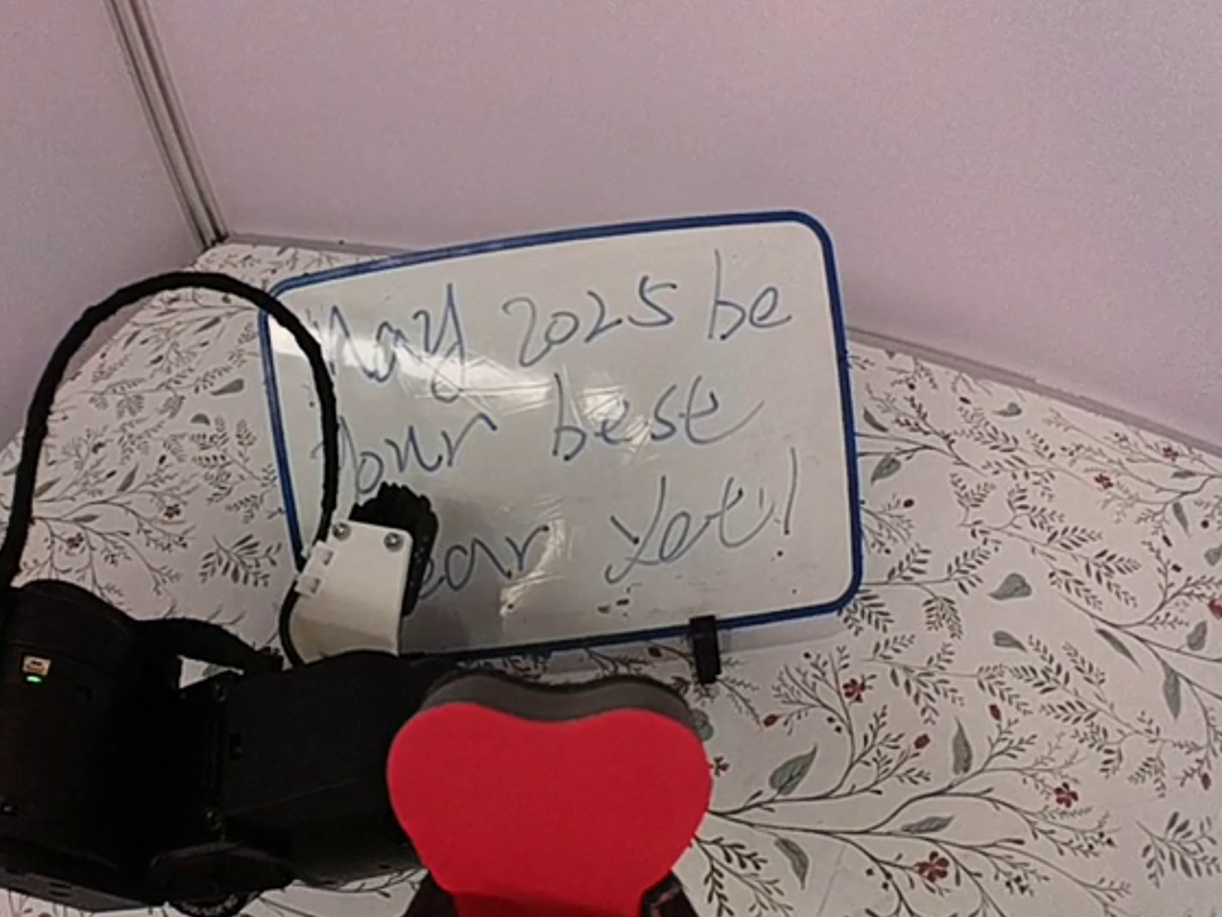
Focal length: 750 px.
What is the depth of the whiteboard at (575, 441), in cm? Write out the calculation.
Physical size ≈ 20.7 cm
Opposite edges: (550, 235), (600, 642)
Size in pixels = √((600 - 550)² + (642 - 235)²) = 410 px
Distance from the camera = focal length · physical size / size in pixels = 750 · 20.7 / 410 = 37.9 cm
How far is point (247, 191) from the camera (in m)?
0.74
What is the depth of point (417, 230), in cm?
69.1
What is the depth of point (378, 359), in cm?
35.8
